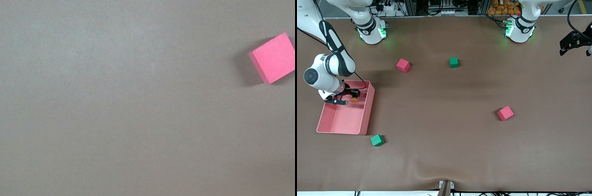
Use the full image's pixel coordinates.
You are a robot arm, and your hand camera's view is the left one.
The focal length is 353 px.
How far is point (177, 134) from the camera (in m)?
0.64
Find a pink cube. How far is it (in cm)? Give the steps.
Position in the image: (276, 57)
Opposite edges: (256, 69), (294, 48)
Span in pixels = √((294 − 256)² + (69 − 48)²) = 43 px
Actual span ≈ 6.7 cm
Distance from the camera = focal length × actual span / span in pixels = 353 × 6.7 / 43 = 55.0 cm
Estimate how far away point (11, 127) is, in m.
0.65
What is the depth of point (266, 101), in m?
0.63
